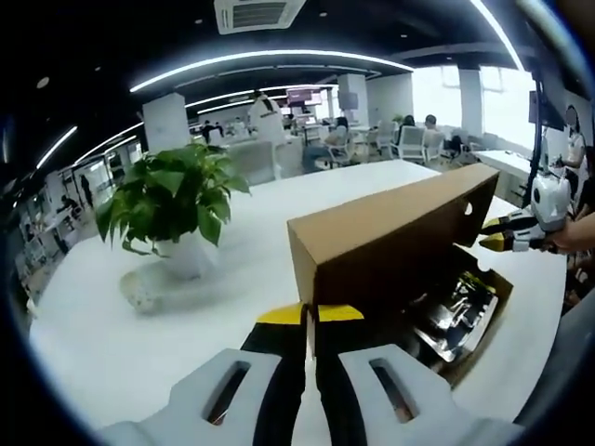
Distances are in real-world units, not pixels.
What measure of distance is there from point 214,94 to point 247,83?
1137mm

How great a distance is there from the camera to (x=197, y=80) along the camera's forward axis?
3679 millimetres

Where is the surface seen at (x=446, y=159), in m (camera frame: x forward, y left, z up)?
(3.723, -3.379, 1.354)

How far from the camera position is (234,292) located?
0.37m

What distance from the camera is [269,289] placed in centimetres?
37.0

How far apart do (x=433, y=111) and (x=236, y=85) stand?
5.98 meters

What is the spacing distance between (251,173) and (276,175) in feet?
0.82

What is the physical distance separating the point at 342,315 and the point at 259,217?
1.930 feet

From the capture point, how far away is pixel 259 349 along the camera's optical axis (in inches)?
2.38

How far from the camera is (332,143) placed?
300.4cm

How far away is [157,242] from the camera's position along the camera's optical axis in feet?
1.00

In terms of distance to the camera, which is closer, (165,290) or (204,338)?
(204,338)

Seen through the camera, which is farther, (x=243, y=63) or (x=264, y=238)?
(x=243, y=63)

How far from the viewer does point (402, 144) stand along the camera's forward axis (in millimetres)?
2564

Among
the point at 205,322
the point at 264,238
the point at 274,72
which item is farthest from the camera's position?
the point at 274,72

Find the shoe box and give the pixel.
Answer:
(390, 221)

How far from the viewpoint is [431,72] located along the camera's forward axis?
3594 millimetres

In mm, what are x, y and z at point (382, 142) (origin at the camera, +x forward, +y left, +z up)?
(3477, -1495, 1430)
